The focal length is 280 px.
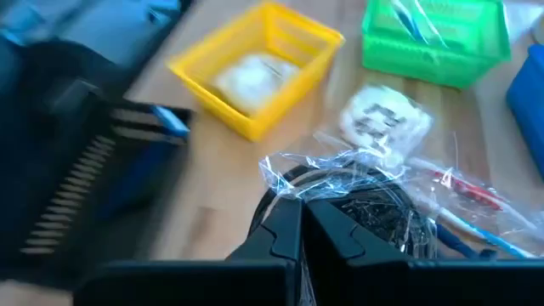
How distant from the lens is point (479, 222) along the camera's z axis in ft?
0.796

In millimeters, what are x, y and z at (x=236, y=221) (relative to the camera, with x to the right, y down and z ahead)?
(-36, 61, 246)

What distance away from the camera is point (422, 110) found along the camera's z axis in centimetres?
28.5

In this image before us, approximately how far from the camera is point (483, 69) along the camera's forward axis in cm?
29.4

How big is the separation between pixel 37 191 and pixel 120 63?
18.2 centimetres

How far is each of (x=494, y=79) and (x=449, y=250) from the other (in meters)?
0.238

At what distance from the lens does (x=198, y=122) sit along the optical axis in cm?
30.4

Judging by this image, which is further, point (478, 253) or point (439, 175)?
point (439, 175)

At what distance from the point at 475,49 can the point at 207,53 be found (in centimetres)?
32.4

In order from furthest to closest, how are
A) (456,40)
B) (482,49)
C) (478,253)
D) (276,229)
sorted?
(456,40)
(482,49)
(478,253)
(276,229)

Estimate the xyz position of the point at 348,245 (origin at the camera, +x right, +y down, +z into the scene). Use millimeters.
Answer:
(16, 22, 64)

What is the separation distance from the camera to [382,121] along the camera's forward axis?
273 mm

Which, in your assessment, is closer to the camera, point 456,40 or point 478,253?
point 478,253

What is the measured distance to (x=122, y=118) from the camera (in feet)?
0.878

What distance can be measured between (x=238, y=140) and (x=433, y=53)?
0.230 meters

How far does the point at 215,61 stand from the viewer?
30.9 centimetres

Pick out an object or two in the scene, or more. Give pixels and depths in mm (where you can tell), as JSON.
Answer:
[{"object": "white packet", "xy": [252, 76], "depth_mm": 299}, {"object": "crinkled clear packet", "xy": [357, 191]}]

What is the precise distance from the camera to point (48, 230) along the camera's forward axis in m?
0.234
